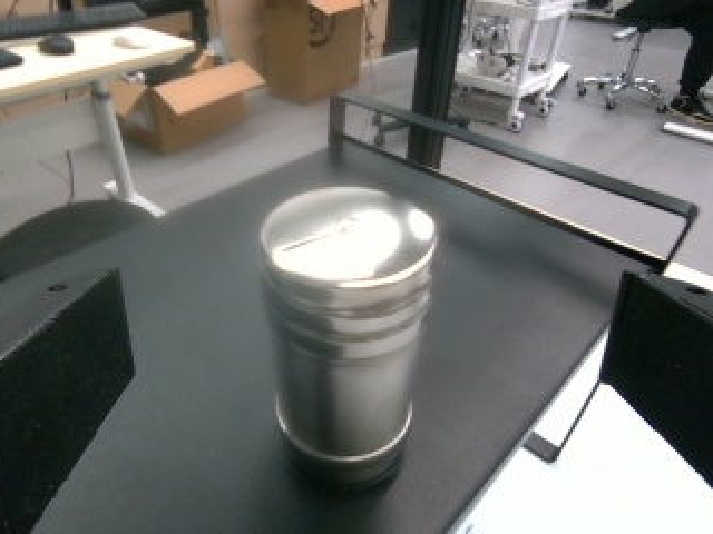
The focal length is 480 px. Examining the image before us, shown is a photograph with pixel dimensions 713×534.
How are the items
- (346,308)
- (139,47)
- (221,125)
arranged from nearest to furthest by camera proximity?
1. (346,308)
2. (139,47)
3. (221,125)

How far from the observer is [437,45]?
47.62 inches

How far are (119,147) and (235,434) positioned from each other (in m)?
1.619

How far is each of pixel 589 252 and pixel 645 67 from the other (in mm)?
3649

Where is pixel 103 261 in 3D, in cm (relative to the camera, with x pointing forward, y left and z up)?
(21.8, 12.0, 0.3)

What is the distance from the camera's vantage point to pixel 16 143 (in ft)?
4.350

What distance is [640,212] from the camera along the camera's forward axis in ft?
6.157

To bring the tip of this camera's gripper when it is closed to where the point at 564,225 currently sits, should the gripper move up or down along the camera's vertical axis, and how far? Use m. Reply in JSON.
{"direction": "up", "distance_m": 0.028}

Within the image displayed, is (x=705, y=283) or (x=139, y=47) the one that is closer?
(x=705, y=283)

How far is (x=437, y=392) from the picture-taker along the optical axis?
173 mm

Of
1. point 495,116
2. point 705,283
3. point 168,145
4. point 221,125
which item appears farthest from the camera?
point 495,116

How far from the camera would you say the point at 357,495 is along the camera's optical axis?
0.465 feet

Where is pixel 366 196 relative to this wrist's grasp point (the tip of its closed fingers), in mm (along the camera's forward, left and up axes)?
(5, -1, 24)

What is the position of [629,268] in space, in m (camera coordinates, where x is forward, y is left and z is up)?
(0.238, -0.128, -0.001)

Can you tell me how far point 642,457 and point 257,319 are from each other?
27.8cm

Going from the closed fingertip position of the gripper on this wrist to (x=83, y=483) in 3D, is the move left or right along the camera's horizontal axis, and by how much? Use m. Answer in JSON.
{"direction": "left", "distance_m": 0.083}

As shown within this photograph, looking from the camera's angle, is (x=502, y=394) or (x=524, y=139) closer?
(x=502, y=394)

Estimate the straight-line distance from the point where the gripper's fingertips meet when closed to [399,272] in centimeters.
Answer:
1.8

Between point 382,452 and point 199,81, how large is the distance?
7.030 ft

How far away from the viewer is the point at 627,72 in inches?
110.71

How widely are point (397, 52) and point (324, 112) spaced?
3.805 feet

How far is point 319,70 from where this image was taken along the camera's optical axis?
2.572 meters

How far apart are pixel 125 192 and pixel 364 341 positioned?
1687 millimetres

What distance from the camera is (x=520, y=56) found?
2.536 meters

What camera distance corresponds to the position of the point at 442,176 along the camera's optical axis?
296 millimetres

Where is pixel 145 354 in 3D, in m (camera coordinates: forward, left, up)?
(0.177, 0.080, -0.034)

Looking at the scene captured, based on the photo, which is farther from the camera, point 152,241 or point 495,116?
point 495,116
